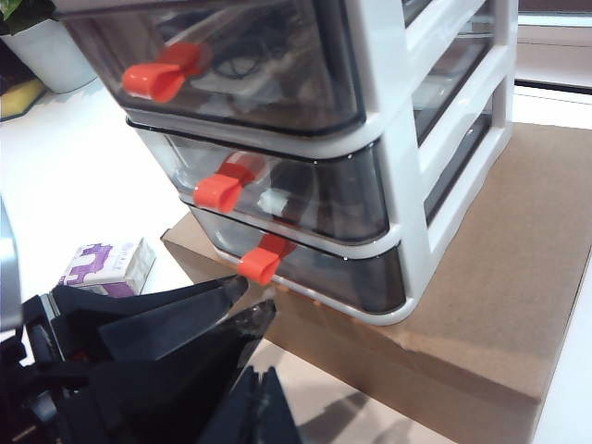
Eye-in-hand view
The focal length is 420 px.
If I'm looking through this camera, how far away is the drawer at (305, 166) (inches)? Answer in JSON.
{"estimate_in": 5.9}
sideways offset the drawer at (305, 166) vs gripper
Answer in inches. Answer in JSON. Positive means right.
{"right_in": 0.4}
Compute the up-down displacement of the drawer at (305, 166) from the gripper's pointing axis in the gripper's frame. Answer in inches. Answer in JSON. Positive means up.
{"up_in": 0.8}
